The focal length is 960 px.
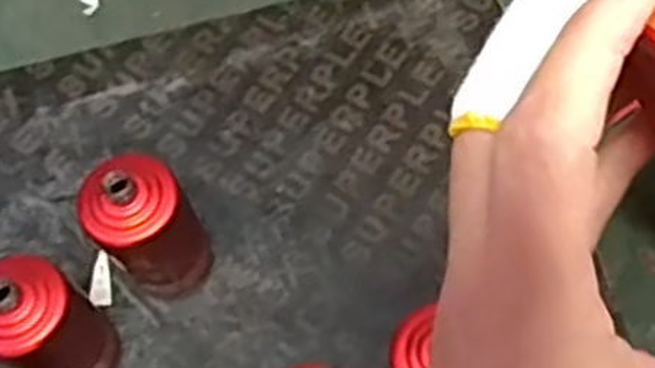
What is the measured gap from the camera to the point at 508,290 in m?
0.193

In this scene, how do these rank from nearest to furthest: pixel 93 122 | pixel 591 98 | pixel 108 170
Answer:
pixel 591 98 < pixel 108 170 < pixel 93 122

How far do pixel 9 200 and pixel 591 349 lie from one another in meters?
0.874

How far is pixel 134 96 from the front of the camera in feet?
3.353

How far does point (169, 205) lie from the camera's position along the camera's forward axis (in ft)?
2.613

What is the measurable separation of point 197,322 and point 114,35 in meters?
0.427

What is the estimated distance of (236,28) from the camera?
1040 millimetres

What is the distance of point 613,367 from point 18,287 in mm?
635

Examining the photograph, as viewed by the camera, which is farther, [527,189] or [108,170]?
[108,170]

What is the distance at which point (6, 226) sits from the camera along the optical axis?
96.8 centimetres

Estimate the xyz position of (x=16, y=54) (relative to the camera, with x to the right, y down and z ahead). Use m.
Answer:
(-0.371, -0.155, 1.170)

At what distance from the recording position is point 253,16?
1.039 meters

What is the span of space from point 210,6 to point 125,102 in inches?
9.19

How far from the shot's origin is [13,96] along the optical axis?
102.7 centimetres

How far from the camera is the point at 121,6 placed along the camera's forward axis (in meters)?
1.195

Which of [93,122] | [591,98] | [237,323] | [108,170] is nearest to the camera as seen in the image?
[591,98]

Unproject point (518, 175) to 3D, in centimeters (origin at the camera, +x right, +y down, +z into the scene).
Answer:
(3.8, -0.2, 18.8)

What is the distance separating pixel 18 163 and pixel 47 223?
77 millimetres

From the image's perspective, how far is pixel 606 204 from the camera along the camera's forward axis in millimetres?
255

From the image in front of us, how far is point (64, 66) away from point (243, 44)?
0.625 ft

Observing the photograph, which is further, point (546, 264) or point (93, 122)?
point (93, 122)

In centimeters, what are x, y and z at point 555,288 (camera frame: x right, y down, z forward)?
(4.5, 2.1, 18.8)

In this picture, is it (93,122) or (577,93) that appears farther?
(93,122)
